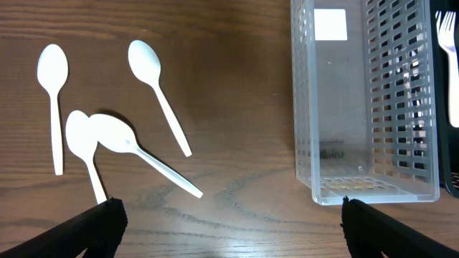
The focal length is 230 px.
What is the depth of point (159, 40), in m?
0.308
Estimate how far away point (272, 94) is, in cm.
31.5
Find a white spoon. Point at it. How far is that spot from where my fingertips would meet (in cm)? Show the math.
Where the fingertips would meet: at (228, 211), depth ≈ 9.5 cm
White spoon: at (53, 65), depth ≈ 29.7 cm
Forward = object depth − fingertip depth = 29.7 − 9.5 = 20.2 cm
Right of the fingertips ≈ -22.8 cm
Down from the fingertips ≈ -11.6 cm
Straight-line distance = √(forward² + right² + down²) = √(20.2² + (-22.8)² + (-11.6)²) = 32.6 cm
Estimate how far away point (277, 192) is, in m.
0.308
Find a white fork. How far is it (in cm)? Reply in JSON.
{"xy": [445, 29], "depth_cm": 32.0}
